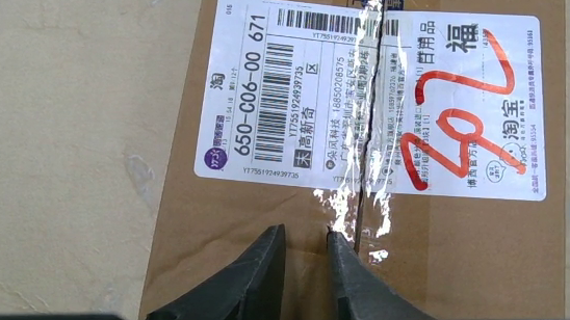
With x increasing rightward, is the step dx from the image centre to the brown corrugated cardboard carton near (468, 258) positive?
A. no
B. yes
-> B
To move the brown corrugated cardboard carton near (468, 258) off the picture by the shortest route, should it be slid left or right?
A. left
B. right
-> B
